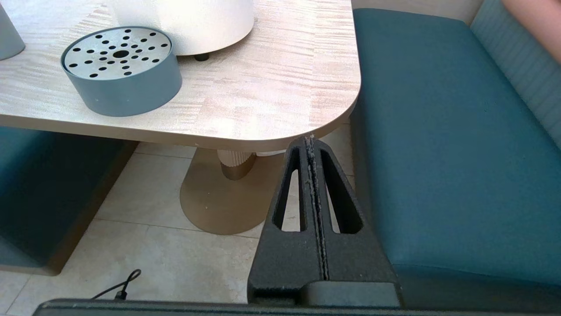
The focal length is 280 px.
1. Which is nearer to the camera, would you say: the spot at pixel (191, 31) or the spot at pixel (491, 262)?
The spot at pixel (191, 31)
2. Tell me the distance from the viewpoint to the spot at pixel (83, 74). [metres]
0.291m
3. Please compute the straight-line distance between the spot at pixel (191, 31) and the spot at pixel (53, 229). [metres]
0.812m
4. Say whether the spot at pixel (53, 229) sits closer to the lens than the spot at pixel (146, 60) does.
No
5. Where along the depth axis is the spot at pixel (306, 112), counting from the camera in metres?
0.333m
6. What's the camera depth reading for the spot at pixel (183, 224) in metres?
1.007m
